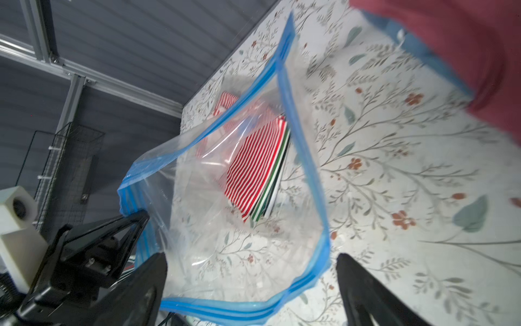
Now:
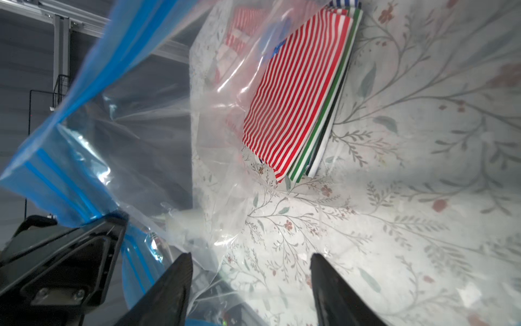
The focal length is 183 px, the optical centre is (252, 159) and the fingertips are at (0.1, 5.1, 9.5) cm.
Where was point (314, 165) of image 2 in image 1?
[268, 208]
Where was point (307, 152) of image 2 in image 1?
[263, 199]
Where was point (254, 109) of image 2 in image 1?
[231, 167]
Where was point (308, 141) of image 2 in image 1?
[264, 192]
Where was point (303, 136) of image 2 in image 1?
[260, 188]
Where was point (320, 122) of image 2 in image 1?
[271, 179]
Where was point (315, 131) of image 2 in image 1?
[268, 185]
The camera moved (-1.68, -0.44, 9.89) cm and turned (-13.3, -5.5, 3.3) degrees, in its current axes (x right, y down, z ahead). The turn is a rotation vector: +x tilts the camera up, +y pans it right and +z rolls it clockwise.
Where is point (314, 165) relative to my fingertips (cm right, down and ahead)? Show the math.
Same point in image 1: (268, 208)
Lens distortion: small
Without the rotation = (268, 208) rotated by (13.3, 5.5, -3.3) degrees = (287, 163)
Disparity in x = 287 - 314 = -27 px
Pixels from centre = 287 - 252 = 35 px
Depth = (focal length × move right - pixels from centre × move ahead) / disparity = (183 × (-1.68) - 35 × 9.89) / (-27) = (-307.44 - 346.15) / (-27) = -653.59 / (-27) = 24.2 cm
Right of the camera ≈ 8.2 cm
Down from the camera ≈ 0.6 cm
Offset = (right, down, depth) - fingertips = (8.2, 0.6, 24.2) - (0.1, 5.1, 9.5) = (8.1, -4.5, 14.7) cm
Between the fingers? no
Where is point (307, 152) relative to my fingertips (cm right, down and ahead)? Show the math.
Same point in image 1: (263, 199)
Lens distortion: small
Without the rotation = (263, 199) rotated by (13.3, 5.5, -3.3) degrees = (281, 155)
Disparity in x = 281 - 307 = -26 px
Pixels from centre = 281 - 252 = 29 px
Depth = (focal length × move right - pixels from centre × move ahead) / disparity = (183 × (-1.68) - 29 × 9.89) / (-26) = (-307.44 - 286.81) / (-26) = -594.25 / (-26) = 22.9 cm
Right of the camera = (x - centre x) × depth / focal length = (307 - 252) × 22.9 / 183 = 6.9 cm
Down from the camera = (y - centre y) × depth / focal length = (152 - 159) × 22.9 / 183 = -0.9 cm
Offset = (right, down, depth) - fingertips = (6.9, -0.9, 22.9) - (0.1, 5.1, 9.5) = (6.8, -6.0, 13.4) cm
Between the fingers? no
